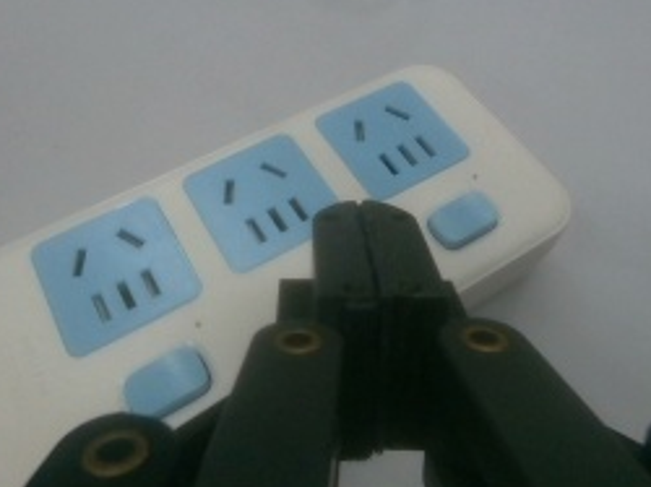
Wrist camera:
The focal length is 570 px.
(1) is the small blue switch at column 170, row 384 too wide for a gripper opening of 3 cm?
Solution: no
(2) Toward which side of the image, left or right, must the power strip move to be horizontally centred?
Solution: right
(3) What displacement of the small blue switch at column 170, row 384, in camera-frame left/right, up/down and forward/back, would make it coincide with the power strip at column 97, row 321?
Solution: 1.9 cm to the left, 1.2 cm up, 0.9 cm forward
